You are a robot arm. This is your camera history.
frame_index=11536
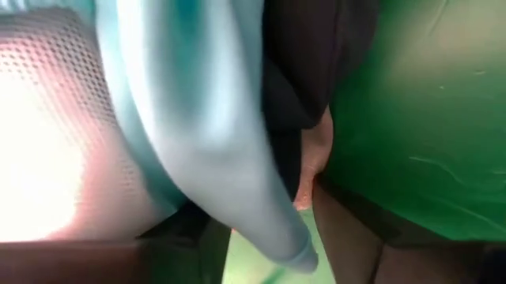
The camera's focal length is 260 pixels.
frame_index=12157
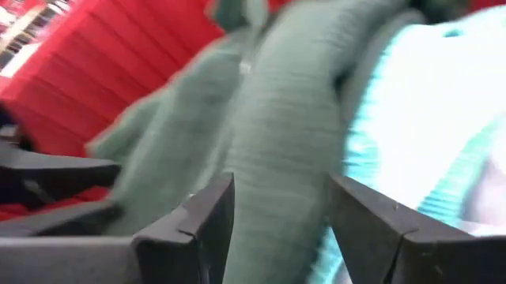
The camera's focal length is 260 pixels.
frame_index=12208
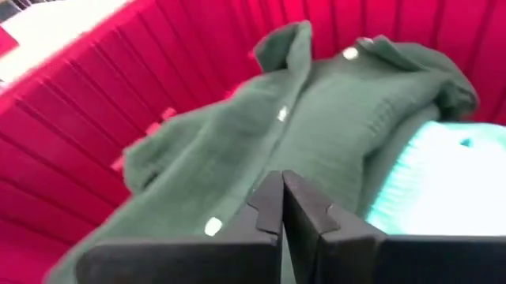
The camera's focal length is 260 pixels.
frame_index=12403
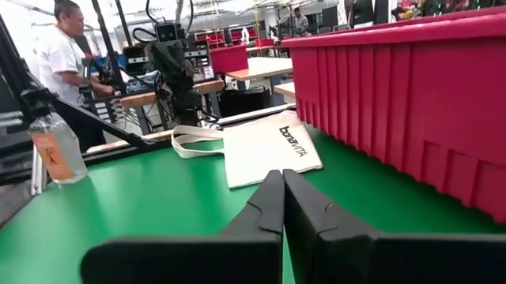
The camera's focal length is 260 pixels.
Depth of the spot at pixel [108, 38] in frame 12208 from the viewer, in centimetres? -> 29.6
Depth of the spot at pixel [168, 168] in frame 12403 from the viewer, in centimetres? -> 61.7
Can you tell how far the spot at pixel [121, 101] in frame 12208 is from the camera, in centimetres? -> 32.8
